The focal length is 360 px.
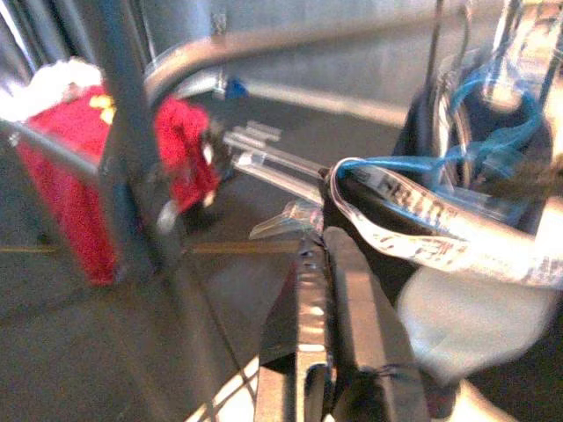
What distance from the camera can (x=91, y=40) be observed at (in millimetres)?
177

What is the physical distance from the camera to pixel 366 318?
6.8 cm

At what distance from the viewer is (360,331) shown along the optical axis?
0.07m

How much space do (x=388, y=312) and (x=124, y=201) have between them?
0.19 meters

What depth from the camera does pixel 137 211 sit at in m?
0.22

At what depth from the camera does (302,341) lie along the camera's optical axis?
0.210 ft

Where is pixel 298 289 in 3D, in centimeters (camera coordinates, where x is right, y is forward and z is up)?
(0.3, 7.4, -1.7)

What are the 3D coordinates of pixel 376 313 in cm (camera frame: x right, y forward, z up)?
(1.8, 6.9, -2.0)

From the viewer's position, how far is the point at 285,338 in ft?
0.22

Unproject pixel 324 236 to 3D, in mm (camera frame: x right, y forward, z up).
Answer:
(11, 99, -7)

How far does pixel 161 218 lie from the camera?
0.22m

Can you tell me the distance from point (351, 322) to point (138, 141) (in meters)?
0.17

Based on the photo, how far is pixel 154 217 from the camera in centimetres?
22.1

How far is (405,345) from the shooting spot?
6.7cm
